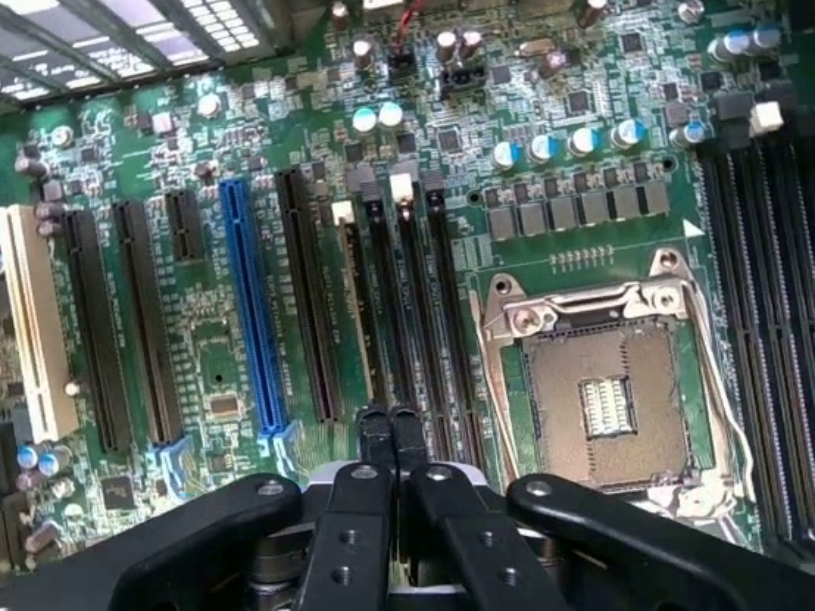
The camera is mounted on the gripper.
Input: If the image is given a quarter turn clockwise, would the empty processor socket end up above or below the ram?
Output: Below
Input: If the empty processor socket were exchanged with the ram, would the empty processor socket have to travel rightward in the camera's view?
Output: No
